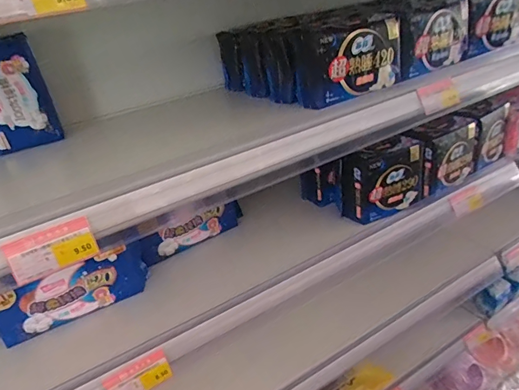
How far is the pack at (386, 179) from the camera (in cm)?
63.1
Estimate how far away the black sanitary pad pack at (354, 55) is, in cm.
53.2
